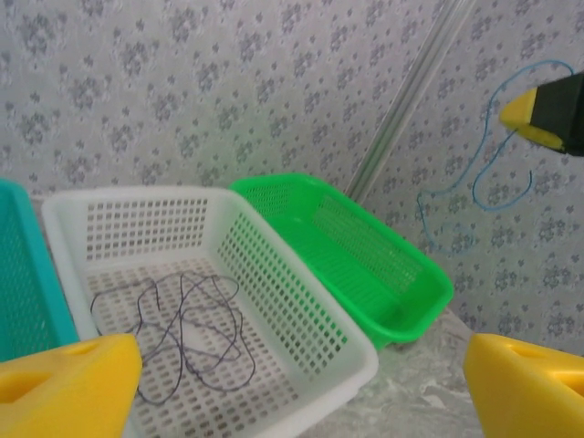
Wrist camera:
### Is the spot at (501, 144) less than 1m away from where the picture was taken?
Yep

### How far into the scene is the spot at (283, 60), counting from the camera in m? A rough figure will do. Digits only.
0.65

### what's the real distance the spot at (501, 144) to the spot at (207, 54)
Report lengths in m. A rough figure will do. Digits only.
0.58

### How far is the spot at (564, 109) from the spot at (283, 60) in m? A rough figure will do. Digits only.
0.46

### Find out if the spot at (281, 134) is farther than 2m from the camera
Nope

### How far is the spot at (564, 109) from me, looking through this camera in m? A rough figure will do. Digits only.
0.31

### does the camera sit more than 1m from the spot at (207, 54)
Nope

